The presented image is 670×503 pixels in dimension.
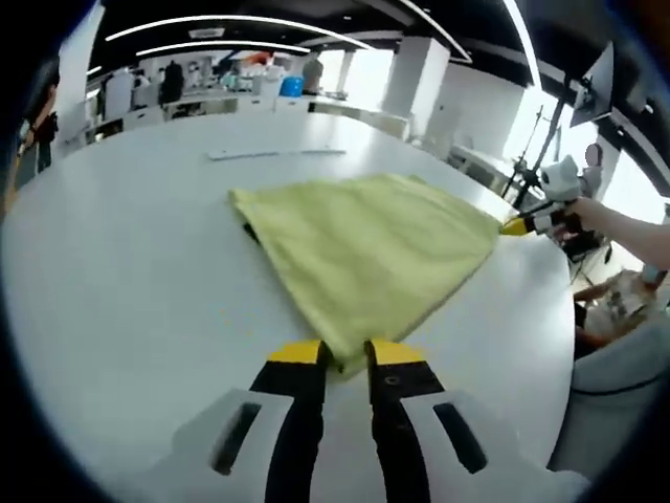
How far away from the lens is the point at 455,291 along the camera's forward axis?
7.91 inches

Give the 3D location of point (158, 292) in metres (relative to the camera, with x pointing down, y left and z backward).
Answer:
(0.034, 0.141, -0.122)

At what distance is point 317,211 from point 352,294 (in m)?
0.108

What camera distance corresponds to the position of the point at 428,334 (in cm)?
15.9

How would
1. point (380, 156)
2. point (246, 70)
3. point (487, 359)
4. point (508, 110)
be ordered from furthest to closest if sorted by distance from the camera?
point (246, 70)
point (508, 110)
point (380, 156)
point (487, 359)

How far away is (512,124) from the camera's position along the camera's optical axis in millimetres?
2752

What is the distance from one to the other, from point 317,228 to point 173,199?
0.613ft

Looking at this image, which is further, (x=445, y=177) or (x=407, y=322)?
(x=445, y=177)

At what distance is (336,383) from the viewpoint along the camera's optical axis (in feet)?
0.389

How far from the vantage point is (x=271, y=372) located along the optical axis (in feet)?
0.263

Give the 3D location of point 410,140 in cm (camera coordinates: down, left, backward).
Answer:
(-166.4, -103.3, -308.0)

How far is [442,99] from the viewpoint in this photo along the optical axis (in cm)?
352.3

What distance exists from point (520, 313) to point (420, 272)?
15.1 centimetres

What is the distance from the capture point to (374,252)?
20.2 cm

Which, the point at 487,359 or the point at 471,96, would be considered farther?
the point at 471,96

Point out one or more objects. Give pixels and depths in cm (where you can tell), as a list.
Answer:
- yellow garment (366,257): 19.4 cm
- white table (126,283)

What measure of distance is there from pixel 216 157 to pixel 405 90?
13.645 ft

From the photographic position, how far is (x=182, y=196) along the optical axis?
0.214 metres
